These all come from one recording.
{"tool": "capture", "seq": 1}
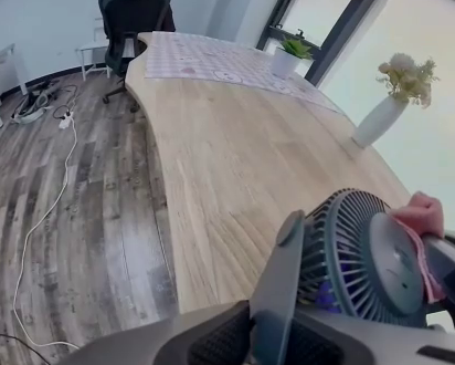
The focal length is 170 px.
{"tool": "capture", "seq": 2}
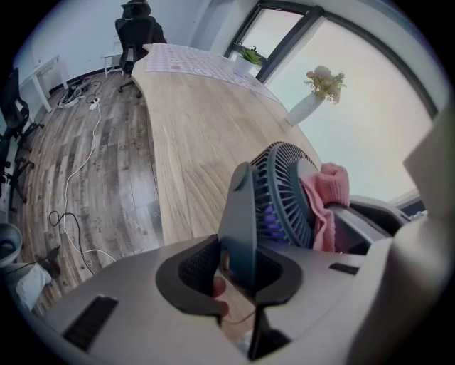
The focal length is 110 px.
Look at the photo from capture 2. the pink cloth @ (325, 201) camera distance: 77 millimeters
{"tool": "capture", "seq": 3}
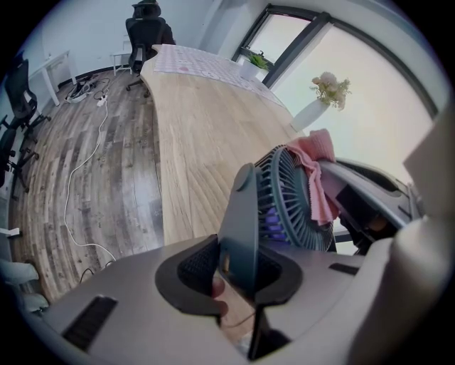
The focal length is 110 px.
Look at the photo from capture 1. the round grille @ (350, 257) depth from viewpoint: 84 millimeters
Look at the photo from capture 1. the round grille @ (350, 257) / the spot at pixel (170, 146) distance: 228 millimeters
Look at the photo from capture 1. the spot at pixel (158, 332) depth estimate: 58 millimeters
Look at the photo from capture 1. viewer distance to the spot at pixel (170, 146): 222 millimeters
